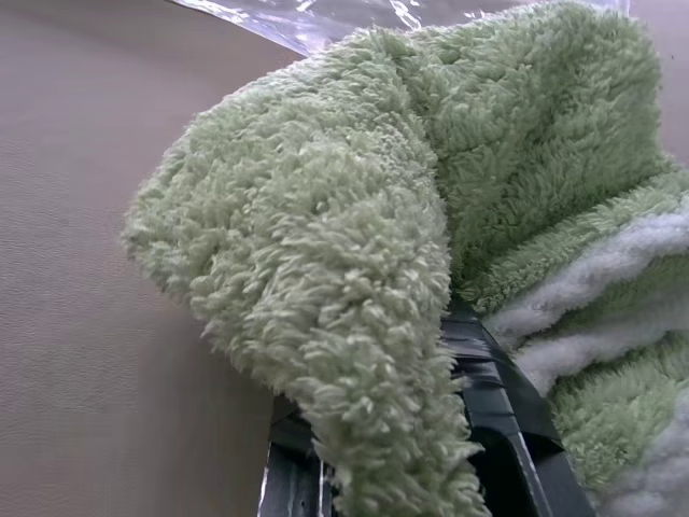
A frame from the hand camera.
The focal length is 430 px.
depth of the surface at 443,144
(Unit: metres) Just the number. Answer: 0.080
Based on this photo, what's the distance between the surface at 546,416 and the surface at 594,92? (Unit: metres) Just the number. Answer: 0.063
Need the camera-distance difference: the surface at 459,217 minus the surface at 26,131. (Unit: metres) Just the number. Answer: -0.035
